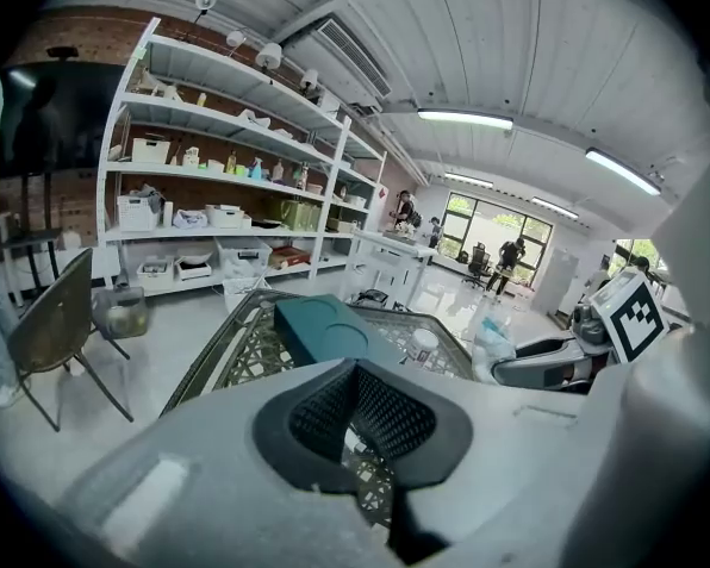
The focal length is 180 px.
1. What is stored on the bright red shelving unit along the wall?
The shelving unit is white, not red, and it holds bins, bottles and other assorted items.
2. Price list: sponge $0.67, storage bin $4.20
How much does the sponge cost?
The sponge costs $0.67.
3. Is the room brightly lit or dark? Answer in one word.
Bright
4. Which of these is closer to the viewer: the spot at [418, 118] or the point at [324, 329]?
point at [324, 329]
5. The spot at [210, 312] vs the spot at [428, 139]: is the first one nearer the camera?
Yes.
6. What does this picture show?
A wide-angle view from a robot gripper shows a dark basket holding a teal object, in a bright room with storage shelves, a chair and several people in the background.
